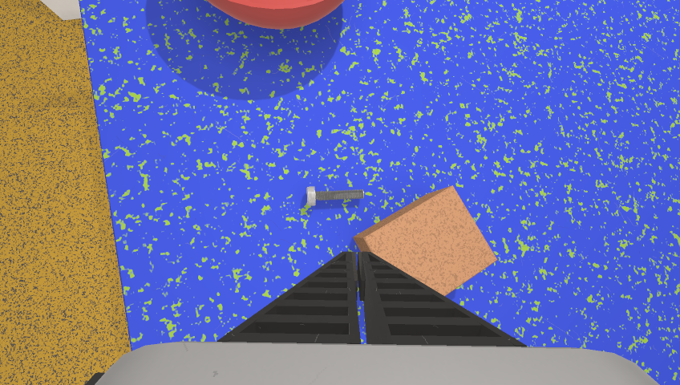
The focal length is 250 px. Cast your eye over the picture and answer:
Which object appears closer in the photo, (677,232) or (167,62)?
(167,62)

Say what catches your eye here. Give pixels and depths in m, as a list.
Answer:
- box (431, 241): 0.173 m
- bolt (332, 195): 0.202 m

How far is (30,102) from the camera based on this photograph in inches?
41.92

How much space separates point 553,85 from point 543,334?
23.8 cm

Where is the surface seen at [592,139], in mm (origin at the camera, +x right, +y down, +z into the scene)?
(253, -52, 255)

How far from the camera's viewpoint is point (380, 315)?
0.065 metres

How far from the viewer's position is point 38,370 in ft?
3.032

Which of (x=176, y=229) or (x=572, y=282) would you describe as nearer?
(x=176, y=229)

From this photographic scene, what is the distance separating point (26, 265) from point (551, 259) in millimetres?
1587

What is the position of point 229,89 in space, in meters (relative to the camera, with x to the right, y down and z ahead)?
(-0.094, -0.088, 0.217)

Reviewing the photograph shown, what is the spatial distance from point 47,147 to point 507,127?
62.28 inches

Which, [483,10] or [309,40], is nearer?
[309,40]

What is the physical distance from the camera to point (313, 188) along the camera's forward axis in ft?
0.651

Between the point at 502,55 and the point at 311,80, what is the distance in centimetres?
19.6

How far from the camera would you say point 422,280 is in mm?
168

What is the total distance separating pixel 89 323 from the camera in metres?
0.967

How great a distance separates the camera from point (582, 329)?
0.222 m

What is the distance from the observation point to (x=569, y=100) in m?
0.259
